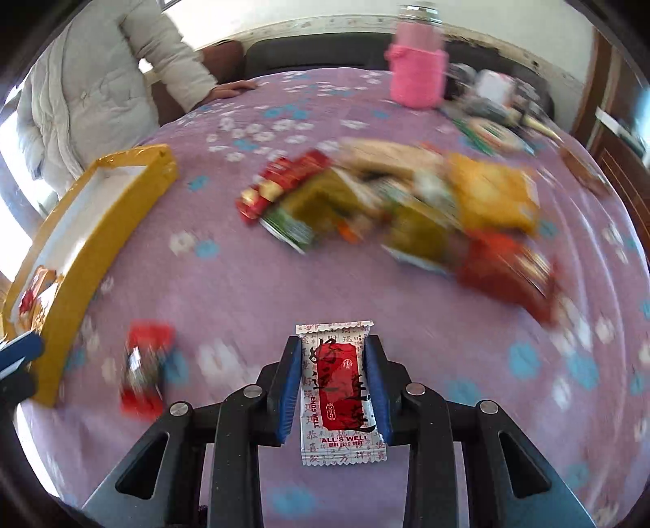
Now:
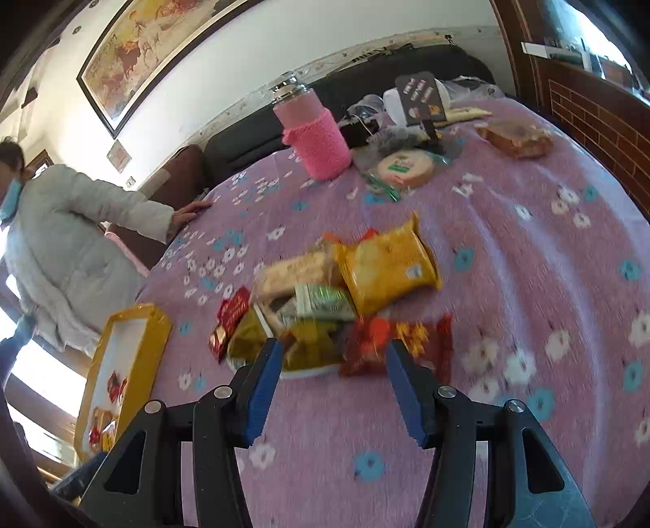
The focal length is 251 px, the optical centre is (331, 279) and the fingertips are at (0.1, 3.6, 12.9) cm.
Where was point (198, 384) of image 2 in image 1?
[206, 247]
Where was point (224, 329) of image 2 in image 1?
[278, 184]
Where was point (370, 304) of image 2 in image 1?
[480, 222]
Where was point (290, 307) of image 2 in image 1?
[389, 185]
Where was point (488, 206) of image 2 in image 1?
[565, 203]
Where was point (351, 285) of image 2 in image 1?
[468, 195]
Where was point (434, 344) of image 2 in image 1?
[547, 281]
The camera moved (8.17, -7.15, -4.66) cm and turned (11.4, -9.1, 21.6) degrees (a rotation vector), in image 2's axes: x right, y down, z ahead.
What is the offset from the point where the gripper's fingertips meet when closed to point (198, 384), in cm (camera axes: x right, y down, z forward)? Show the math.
Same point in image 1: (206, 247)
Lens distortion: too large to triangulate
Depth by eye ~ 23.0 cm
Right of the camera ~ -14.6 cm
Down from the camera ~ 11.5 cm
From the fingertips = (right, down, depth) - fingertips = (-14.6, 11.5, 23.0) - (0.1, 3.6, 12.9) = (-14.7, 7.9, 10.1) cm
Would closing now pinch that exact spot? no
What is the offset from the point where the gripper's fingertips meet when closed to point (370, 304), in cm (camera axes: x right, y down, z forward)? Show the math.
Same point in image 1: (480, 222)
Lens distortion: too large to triangulate
Depth by eye ~ 18.9 cm
Right of the camera = (x - centre x) * depth / focal length = (370 - 331) * 18.9 / 251 = 2.9 cm
Down from the camera = (y - centre y) * depth / focal length = (304 - 279) * 18.9 / 251 = 1.9 cm
From the fingertips = (right, down, depth) - fingertips = (2.9, 1.9, 18.9) - (0.1, 3.6, 12.9) = (2.8, -1.7, 6.0) cm
Would closing now pinch that exact spot? no
